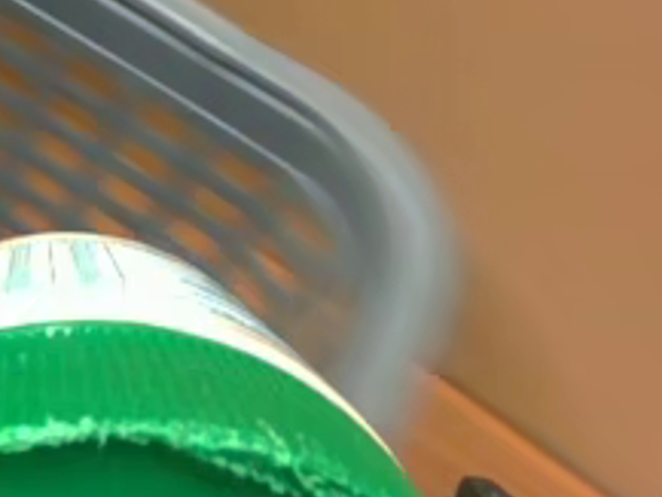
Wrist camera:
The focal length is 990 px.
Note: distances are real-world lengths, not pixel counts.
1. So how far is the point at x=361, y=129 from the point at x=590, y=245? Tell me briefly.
Somewhere around 10.3 inches.
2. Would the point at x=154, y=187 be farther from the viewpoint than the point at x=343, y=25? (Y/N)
N.
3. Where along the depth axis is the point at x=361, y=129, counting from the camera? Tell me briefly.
Estimated at 13.9 inches.
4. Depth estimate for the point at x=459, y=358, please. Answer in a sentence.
The point at x=459, y=358 sits about 26.7 inches away.
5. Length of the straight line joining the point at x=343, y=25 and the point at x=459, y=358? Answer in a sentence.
That's roughly 9.5 inches.
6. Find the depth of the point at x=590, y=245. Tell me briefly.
22.8 inches from the camera.
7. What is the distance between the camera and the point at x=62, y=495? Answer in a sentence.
The camera is 2.7 inches from the point at x=62, y=495.
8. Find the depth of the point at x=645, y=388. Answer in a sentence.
The depth is 24.8 inches.
